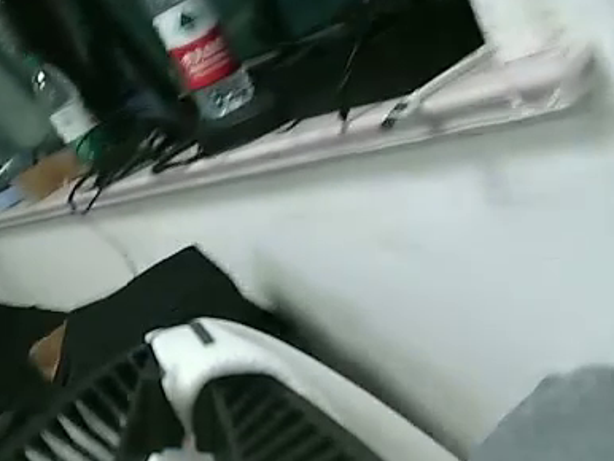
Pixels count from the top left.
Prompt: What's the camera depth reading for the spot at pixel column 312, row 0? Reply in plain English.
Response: About 68.7 cm.

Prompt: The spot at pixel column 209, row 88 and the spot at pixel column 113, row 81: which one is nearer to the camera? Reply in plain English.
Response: Pretty sure it's the spot at pixel column 209, row 88.

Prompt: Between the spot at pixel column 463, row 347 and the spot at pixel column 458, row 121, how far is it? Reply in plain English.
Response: The distance is about 26.5 cm.

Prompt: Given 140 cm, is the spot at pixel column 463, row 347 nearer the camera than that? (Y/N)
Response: Y

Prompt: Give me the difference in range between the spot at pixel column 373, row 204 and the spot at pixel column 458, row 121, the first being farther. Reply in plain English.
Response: 15.3 cm farther.

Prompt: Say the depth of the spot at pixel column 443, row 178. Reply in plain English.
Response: Around 57.9 cm.

